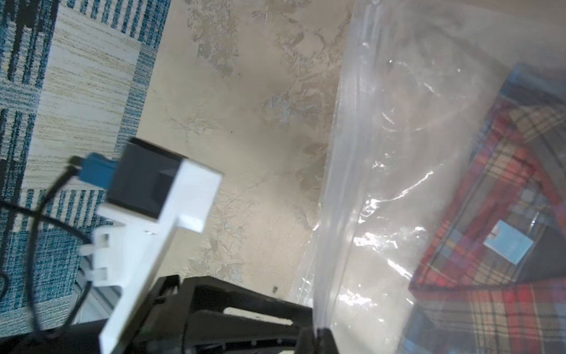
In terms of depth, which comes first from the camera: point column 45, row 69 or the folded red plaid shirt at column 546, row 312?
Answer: The folded red plaid shirt at column 546, row 312.
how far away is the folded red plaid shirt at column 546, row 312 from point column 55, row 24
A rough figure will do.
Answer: 619 millimeters.
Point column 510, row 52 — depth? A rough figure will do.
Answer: 218 millimeters.
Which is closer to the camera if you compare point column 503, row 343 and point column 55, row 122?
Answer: Point column 503, row 343.
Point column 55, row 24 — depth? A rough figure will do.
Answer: 426 millimeters.
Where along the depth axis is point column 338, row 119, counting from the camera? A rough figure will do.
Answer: 302 millimeters.
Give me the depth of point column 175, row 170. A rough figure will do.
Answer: 135 millimeters.
